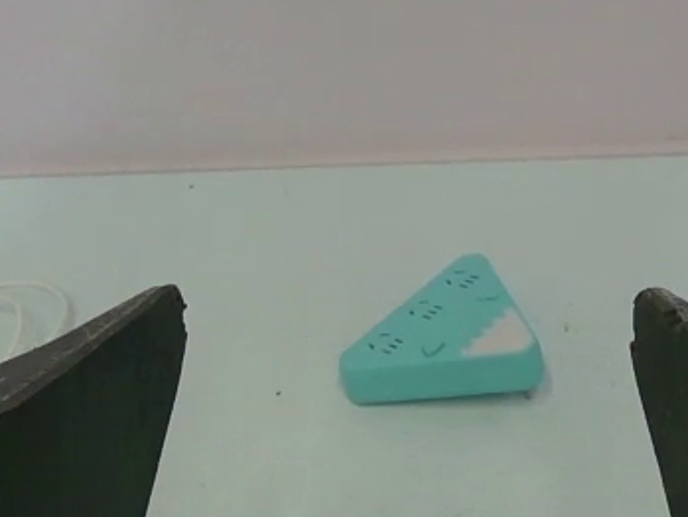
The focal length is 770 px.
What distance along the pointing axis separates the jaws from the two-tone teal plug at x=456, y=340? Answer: That'd be 6.9 inches.
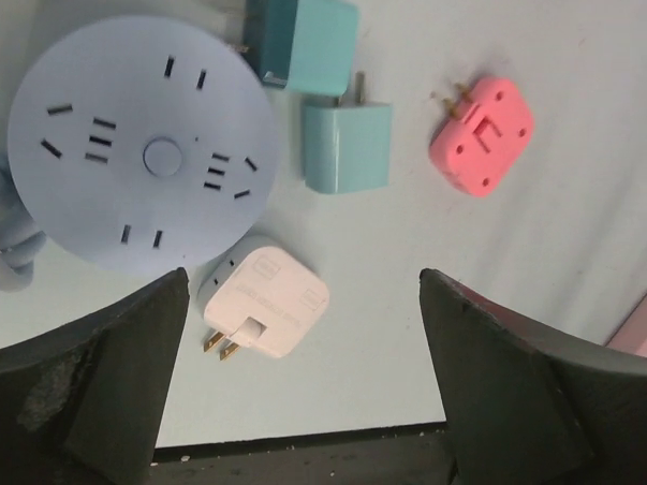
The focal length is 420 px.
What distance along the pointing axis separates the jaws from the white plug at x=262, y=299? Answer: That'd be 1.3 inches.
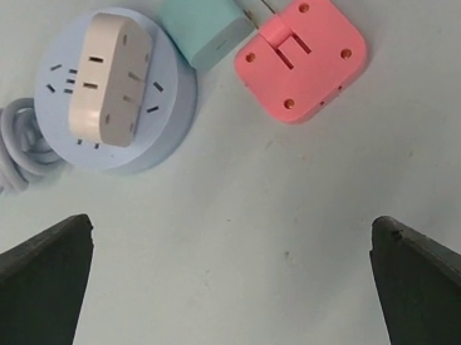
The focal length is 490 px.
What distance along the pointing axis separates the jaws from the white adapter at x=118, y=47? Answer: That'd be 4.4 inches.
